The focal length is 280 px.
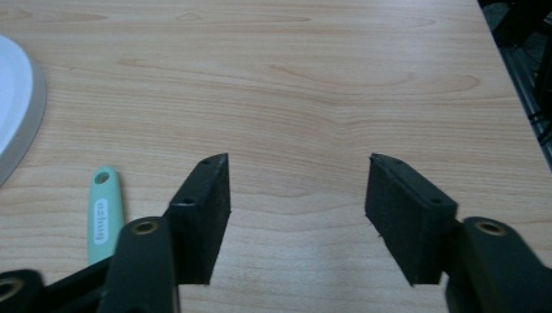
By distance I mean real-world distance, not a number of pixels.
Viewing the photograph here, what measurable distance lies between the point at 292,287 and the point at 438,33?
211mm

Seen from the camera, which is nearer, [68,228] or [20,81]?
[68,228]

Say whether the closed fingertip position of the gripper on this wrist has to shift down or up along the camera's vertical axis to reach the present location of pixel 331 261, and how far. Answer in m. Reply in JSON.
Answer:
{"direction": "down", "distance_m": 0.043}

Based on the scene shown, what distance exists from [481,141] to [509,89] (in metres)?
0.05

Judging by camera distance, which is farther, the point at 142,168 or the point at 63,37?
the point at 63,37

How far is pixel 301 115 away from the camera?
18.0cm

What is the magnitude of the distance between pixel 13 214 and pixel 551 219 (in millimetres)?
280

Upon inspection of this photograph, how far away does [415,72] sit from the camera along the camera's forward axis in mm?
194

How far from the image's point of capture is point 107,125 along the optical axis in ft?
0.60

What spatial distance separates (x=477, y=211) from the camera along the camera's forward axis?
143mm

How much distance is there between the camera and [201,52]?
21.5cm

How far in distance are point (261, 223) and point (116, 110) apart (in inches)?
5.01

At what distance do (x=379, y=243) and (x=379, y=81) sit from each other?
0.11 metres

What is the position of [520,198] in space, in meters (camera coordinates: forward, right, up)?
(0.145, 0.127, -0.022)

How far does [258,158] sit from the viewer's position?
0.541ft

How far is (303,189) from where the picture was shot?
0.15 metres

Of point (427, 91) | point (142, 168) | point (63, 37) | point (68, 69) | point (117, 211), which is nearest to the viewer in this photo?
point (117, 211)

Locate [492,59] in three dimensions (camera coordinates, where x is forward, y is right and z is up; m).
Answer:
(0.198, 0.153, 0.068)

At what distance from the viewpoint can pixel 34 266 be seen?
0.14m

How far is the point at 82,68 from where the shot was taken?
0.700 ft

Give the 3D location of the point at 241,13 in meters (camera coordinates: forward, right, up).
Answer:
(0.238, -0.029, 0.120)

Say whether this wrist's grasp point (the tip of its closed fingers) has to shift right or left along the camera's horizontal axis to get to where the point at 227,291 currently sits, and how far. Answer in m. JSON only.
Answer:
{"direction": "left", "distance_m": 0.031}

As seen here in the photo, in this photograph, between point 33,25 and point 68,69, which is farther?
point 33,25

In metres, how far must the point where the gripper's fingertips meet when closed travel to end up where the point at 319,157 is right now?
0.05

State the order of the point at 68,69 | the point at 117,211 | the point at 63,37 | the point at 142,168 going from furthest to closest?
the point at 63,37, the point at 68,69, the point at 142,168, the point at 117,211

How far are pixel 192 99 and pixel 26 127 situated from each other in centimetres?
10.3

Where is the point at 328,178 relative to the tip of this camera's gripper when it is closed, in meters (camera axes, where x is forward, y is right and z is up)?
(0.044, 0.021, -0.005)
